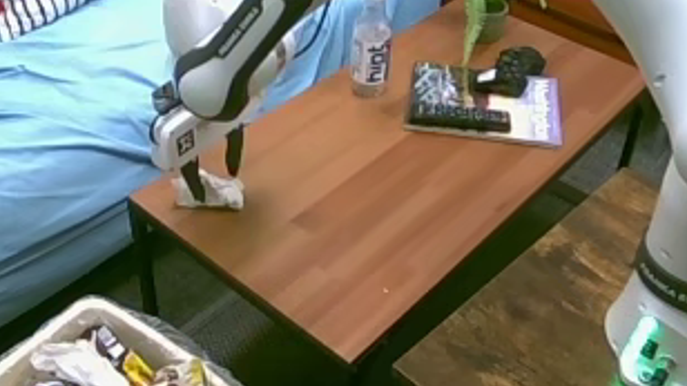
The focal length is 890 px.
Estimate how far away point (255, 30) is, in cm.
99.0
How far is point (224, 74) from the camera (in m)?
1.03
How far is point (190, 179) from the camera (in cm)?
127.4
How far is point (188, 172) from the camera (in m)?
1.26
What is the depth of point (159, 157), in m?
1.21
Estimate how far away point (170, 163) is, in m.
1.20
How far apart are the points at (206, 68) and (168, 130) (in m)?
0.18
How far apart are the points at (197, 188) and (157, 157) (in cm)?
10.1
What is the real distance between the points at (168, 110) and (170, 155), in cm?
6.2
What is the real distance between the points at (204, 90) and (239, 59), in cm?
6.5
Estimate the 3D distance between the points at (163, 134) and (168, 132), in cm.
0.7
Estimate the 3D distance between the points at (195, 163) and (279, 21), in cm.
36.0
